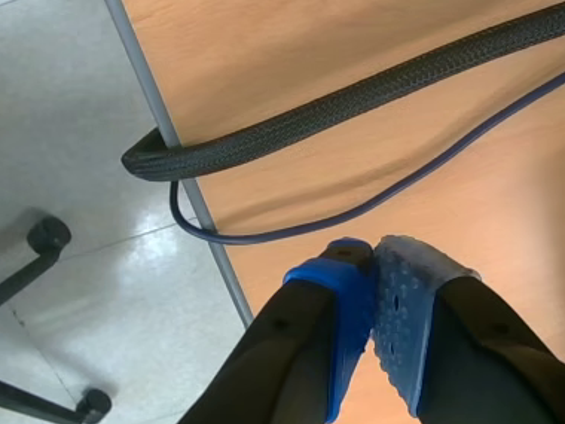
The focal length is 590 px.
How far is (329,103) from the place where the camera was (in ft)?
0.892

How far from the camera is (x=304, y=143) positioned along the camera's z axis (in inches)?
12.13

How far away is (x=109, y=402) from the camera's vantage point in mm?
1292

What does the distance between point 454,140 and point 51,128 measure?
2.878 feet

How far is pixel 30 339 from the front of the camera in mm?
1219

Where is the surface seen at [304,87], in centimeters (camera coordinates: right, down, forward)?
(1.1, -6.2, 29.5)

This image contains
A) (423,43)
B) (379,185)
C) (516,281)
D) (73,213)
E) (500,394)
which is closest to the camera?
(500,394)

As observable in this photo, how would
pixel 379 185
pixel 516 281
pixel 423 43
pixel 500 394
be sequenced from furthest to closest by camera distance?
pixel 516 281
pixel 379 185
pixel 423 43
pixel 500 394

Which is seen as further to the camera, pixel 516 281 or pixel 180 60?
pixel 516 281

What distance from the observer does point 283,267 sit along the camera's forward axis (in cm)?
34.0

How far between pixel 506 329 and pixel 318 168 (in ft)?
0.754

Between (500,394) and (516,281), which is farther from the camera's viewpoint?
(516,281)

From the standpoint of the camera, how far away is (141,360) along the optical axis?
1.258m

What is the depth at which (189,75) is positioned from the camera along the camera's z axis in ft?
0.957

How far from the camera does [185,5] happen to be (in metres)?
0.278

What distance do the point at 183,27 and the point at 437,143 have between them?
141 mm

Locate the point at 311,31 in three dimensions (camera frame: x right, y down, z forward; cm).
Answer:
(1.4, -8.6, 28.4)

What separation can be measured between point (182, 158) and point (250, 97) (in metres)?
0.046

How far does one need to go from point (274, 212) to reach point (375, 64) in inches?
3.73

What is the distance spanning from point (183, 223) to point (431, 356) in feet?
0.813

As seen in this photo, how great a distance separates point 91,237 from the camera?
1.124 metres

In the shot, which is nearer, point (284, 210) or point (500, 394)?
point (500, 394)

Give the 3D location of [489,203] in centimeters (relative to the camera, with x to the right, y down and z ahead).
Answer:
(11.8, -0.5, 32.6)
